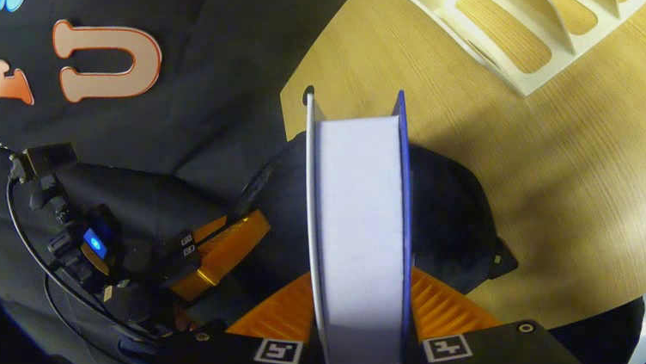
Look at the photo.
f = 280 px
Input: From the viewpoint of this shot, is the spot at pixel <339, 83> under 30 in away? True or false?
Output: True
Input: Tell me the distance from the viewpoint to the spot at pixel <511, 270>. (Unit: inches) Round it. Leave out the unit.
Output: 10
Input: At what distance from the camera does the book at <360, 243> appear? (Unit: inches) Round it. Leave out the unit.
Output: 4
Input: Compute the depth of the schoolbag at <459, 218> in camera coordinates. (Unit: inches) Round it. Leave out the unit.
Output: 11
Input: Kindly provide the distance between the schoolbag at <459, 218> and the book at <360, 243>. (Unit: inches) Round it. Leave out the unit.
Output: 9
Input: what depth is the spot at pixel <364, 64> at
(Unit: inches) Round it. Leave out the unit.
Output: 19
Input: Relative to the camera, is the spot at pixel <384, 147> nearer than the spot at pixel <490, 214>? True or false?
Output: True
